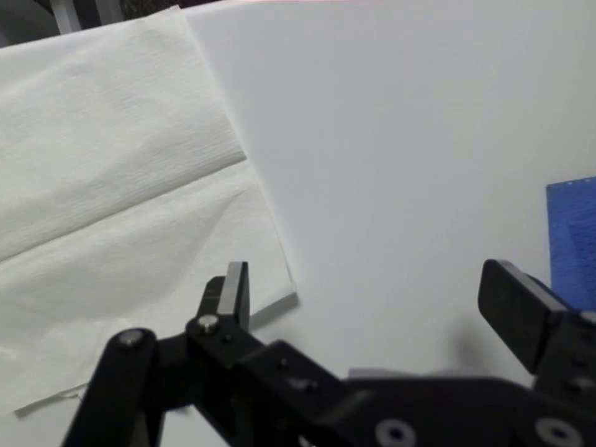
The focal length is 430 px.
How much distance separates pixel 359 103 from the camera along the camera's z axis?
0.616 feet

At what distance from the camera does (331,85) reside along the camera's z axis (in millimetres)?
186

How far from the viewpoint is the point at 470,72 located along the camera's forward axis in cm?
18.1

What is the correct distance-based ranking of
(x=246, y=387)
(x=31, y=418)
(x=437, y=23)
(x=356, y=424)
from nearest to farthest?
(x=356, y=424)
(x=246, y=387)
(x=437, y=23)
(x=31, y=418)

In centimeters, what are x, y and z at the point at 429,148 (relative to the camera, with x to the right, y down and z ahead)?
(5.8, -3.3, 19.2)

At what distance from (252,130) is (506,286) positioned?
4.76 inches

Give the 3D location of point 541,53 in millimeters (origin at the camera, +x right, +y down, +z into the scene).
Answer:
(99, -69, 177)

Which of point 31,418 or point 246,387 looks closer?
point 246,387

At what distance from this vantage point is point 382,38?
0.179 m

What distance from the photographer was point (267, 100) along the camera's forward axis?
190 millimetres

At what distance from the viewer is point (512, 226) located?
0.659 feet

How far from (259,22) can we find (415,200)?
105 mm

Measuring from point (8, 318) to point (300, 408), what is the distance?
227 mm

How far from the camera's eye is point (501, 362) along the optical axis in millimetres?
224

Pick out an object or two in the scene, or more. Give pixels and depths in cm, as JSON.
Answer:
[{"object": "loose napkins", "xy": [73, 185], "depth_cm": 20.6}]

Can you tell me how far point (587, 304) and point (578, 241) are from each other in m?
0.034

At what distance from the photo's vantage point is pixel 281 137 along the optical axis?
7.65 inches

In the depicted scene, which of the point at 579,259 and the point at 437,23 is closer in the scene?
the point at 437,23
